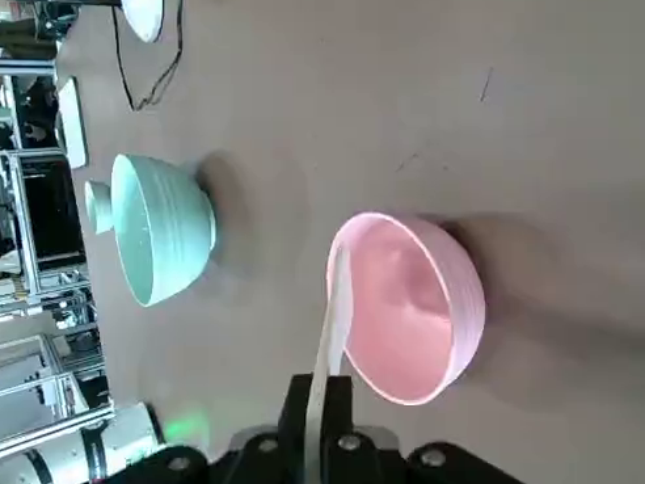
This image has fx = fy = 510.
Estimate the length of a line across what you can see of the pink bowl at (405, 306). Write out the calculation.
Real size ~ 11.4 cm
Edge pixels: (406, 218), (406, 404)
Apparent size = 404 - 218 = 186 px
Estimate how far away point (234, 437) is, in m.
0.745
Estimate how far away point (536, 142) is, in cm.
27.4
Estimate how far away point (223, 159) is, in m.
0.627
